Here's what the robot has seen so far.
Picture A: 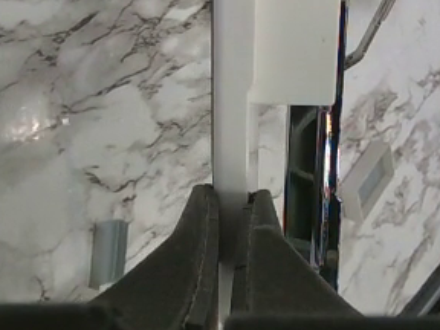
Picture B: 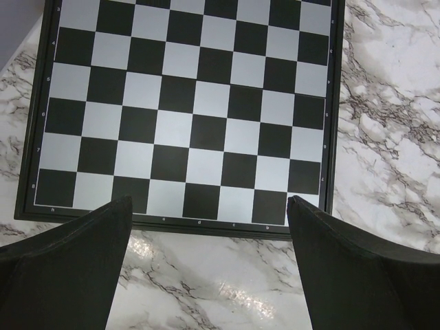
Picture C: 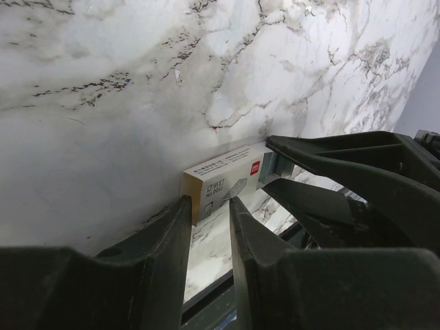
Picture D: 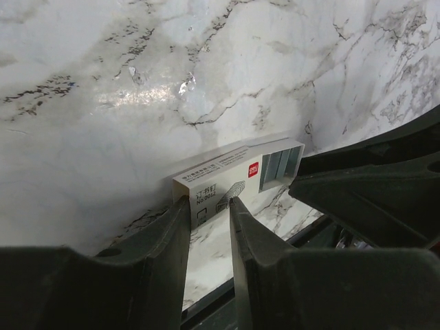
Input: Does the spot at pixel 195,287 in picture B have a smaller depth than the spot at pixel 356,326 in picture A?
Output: Nope
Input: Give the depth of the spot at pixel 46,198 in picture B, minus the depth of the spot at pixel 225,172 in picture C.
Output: 11.5 cm
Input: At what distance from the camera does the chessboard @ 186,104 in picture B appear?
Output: 27.7 cm
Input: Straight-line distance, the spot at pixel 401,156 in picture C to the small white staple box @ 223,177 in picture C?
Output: 10.1 cm
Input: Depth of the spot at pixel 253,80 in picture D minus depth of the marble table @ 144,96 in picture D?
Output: 3.8 cm
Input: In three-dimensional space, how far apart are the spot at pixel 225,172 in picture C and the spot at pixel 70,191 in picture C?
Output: 7.4 cm
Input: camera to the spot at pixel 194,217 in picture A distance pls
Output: 12.2 cm
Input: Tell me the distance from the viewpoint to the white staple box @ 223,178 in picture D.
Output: 14.4 cm
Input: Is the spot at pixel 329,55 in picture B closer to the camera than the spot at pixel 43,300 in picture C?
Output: Nope
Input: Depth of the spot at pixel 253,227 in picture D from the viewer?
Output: 9.8 cm
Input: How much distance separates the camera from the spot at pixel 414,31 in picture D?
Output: 27.2 cm
